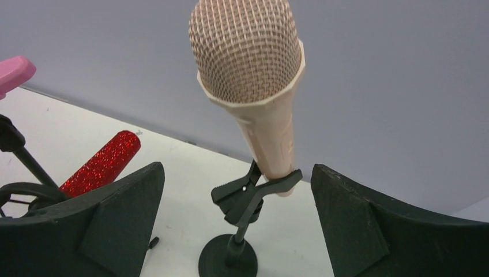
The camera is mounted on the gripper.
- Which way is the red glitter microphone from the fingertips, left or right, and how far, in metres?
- 0.164 m left
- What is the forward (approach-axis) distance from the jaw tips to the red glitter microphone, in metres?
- 0.074 m
